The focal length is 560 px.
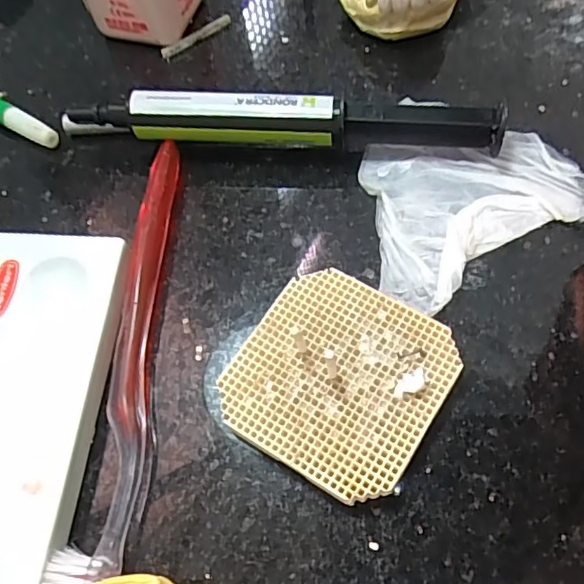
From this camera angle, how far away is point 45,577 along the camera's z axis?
157mm

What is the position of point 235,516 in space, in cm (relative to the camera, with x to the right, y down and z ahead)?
(-1.7, 7.1, 17.0)

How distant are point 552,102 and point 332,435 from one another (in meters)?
0.169

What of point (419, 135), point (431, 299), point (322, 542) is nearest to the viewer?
point (322, 542)

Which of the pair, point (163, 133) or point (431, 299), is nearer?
point (431, 299)

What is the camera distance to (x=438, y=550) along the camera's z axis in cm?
15.7

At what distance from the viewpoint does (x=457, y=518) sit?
16.1 centimetres

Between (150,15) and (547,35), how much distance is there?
0.171 meters

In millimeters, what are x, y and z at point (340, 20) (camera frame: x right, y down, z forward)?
(24, -120, 271)

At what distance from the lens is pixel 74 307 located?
0.201m

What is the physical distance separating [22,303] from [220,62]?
137mm

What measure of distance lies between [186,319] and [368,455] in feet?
0.272

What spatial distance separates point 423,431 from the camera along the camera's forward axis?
16.7cm

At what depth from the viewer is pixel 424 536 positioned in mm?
160

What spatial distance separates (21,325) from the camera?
199 mm

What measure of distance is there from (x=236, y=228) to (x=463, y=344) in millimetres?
97

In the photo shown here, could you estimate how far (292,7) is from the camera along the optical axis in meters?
0.278

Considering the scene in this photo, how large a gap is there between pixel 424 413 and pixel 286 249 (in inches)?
3.27

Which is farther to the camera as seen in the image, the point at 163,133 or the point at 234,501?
the point at 163,133

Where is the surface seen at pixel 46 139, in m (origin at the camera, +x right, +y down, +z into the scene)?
(-0.099, -0.059, 0.247)

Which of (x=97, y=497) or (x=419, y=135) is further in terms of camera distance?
(x=419, y=135)

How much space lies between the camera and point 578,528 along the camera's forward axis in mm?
155

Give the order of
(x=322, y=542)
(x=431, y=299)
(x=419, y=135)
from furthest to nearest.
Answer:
(x=419, y=135)
(x=431, y=299)
(x=322, y=542)
